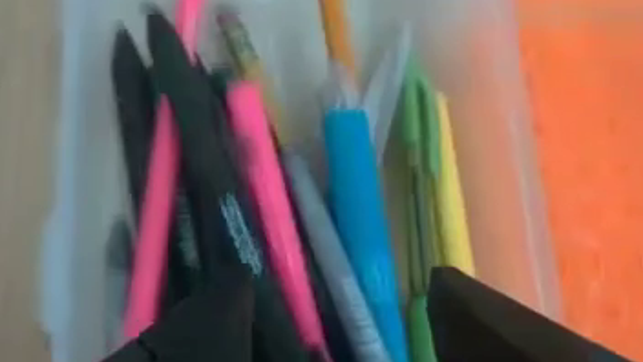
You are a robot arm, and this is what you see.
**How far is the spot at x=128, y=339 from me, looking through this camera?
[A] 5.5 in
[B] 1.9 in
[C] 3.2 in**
[A]

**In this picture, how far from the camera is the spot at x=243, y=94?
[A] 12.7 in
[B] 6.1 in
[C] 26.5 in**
[B]

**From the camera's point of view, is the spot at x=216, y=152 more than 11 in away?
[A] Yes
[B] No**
[B]

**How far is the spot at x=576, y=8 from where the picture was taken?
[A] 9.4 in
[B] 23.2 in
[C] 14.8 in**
[A]

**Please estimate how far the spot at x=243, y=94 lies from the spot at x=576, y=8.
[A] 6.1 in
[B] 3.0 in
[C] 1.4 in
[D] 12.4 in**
[A]

